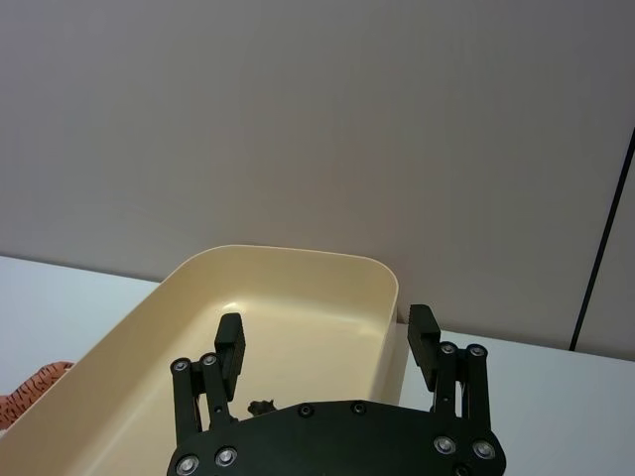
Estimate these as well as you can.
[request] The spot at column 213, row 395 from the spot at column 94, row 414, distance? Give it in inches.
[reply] 11.2 inches
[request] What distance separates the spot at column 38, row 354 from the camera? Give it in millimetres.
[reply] 476 millimetres
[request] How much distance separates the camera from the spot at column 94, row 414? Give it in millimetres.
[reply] 347 millimetres
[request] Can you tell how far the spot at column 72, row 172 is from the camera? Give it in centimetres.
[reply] 49.8 centimetres
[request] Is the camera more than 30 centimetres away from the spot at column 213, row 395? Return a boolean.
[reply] false
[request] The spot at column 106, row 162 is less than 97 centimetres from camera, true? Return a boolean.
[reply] true
